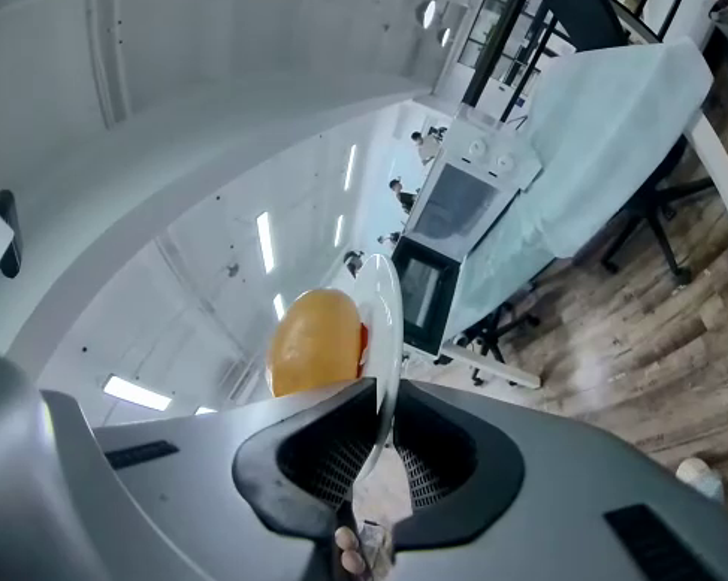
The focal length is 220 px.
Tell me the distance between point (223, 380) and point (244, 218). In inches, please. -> 141.7
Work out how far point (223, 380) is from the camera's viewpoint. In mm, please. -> 4616
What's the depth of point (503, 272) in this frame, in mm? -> 490
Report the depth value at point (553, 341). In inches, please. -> 37.3
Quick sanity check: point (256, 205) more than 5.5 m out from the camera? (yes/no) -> No
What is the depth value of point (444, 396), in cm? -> 8.7
